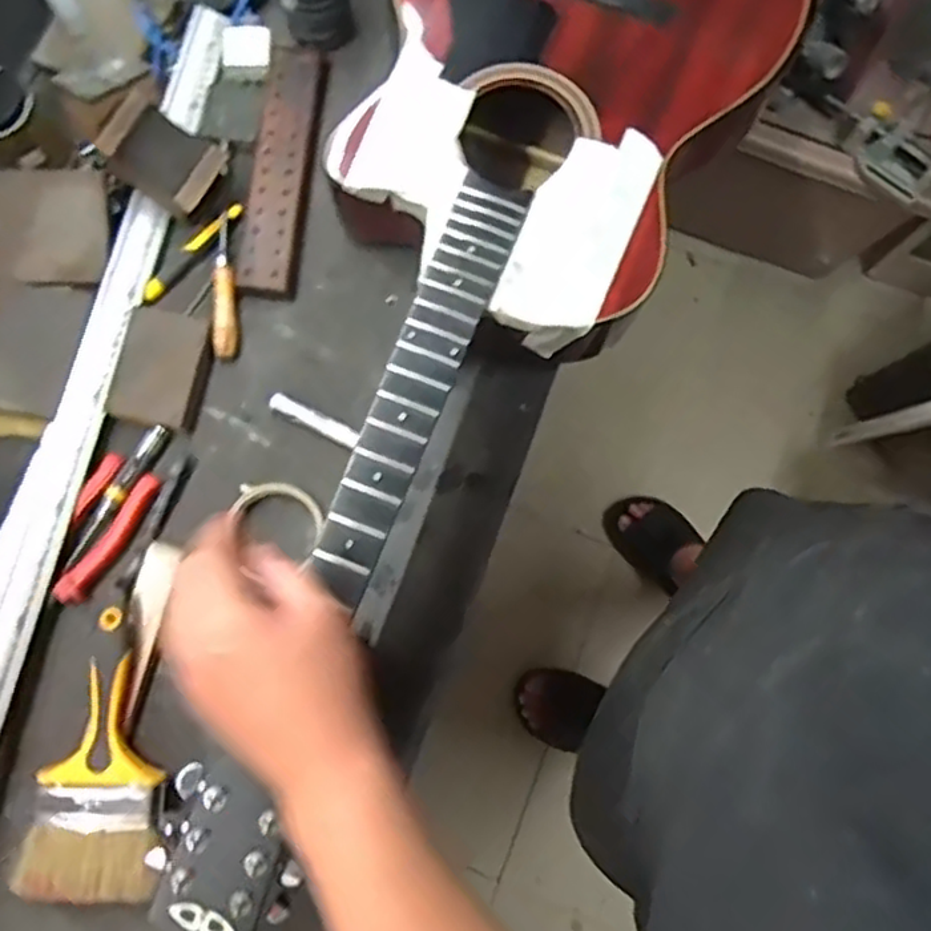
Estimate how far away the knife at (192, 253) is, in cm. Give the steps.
Opposite edges: (142, 300), (241, 203)
Real span parallel to the image plane: about 12.8 cm
Span in the image = sqrt((241 - 142)^2 + (300 - 203)^2) = 139 px
Focal length: about 810 px
Distance from the camera = focal length * real span / span in the image = 810 * 12.8 / 139 = 74.6 cm
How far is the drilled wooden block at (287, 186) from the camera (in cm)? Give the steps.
Opposite edges: (300, 48), (261, 296)
Real span parallel to the image plane: about 23.5 cm
Span in the image = sqrt((300 - 261)^2 + (296 - 48)^2) = 251 px
Distance from the camera = focal length * real span / span in the image = 810 * 23.5 / 251 = 75.8 cm
